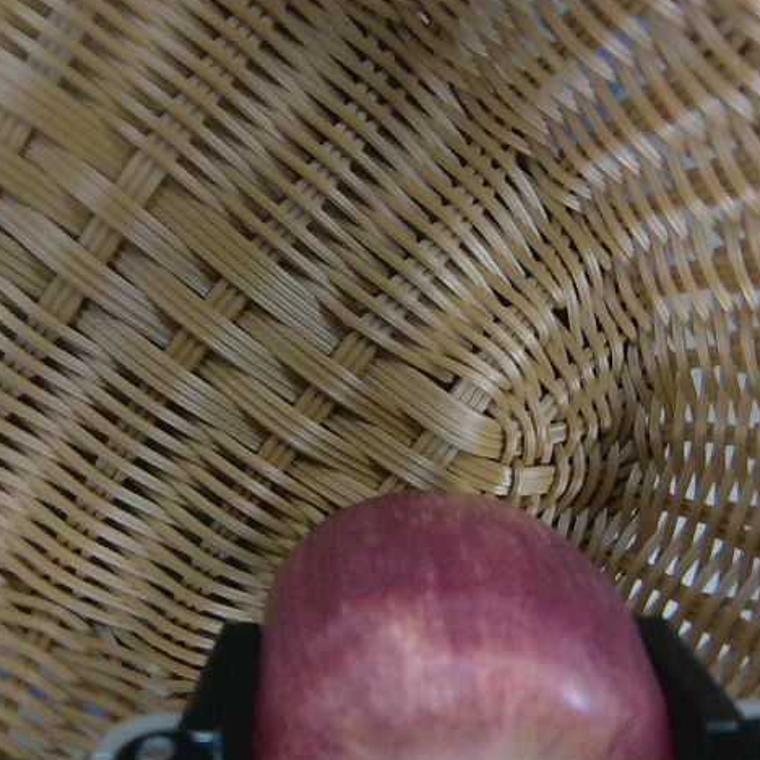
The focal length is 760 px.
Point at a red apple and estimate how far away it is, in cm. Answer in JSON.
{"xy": [440, 634], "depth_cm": 12.1}
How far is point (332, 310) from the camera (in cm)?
19.1
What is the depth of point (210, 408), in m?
0.19
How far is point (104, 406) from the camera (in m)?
0.19
